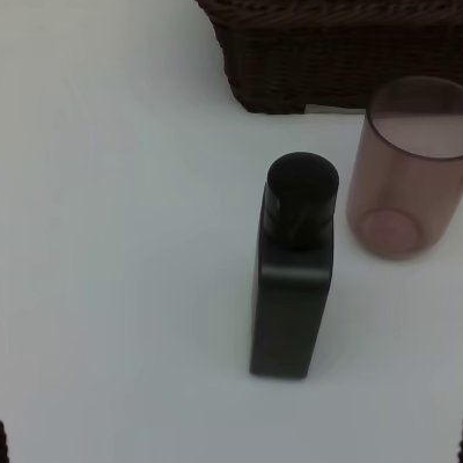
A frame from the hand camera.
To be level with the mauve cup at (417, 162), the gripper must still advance 25.0 centimetres.
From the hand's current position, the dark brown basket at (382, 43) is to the right.
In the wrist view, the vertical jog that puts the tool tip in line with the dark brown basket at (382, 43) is 3.0 centimetres up.
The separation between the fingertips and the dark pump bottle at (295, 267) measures 19.4 centimetres.
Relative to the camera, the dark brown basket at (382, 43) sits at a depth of 44.5 centimetres.
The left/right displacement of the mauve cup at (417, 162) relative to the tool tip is 10.2 centimetres to the right.
